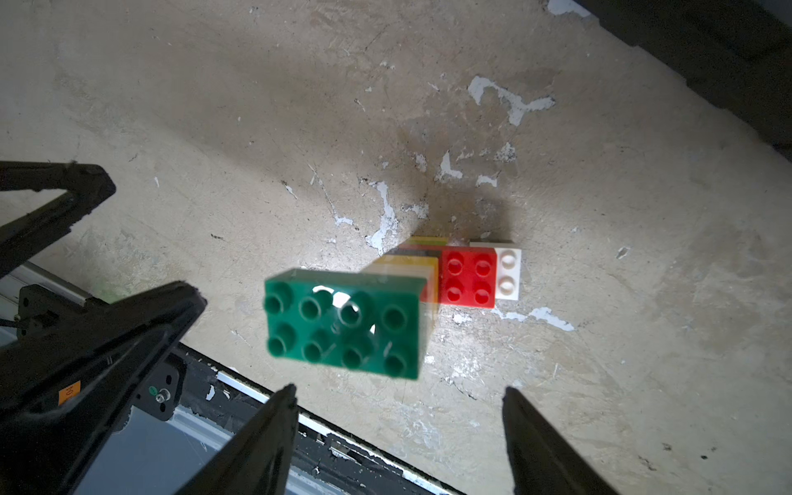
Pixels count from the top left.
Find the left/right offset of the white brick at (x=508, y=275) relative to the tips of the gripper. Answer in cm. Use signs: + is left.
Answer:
-7.4
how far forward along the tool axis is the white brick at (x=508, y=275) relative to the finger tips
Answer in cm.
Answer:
9.4
